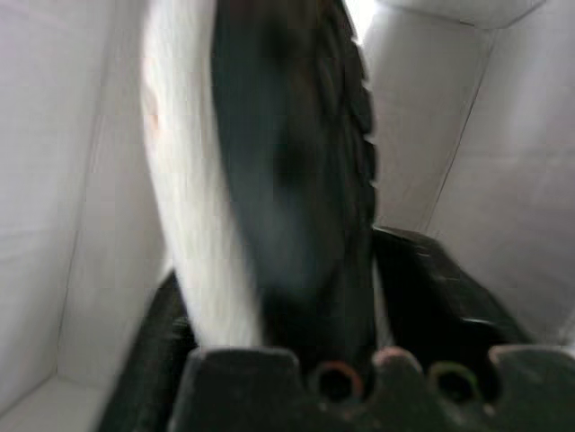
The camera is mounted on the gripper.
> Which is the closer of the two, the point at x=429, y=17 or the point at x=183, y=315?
the point at x=183, y=315
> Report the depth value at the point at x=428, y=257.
0.073 m
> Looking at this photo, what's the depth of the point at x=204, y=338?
0.061 m
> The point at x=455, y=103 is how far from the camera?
0.197 m
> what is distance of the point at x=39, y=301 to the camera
0.231 m
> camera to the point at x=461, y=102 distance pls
0.197 m
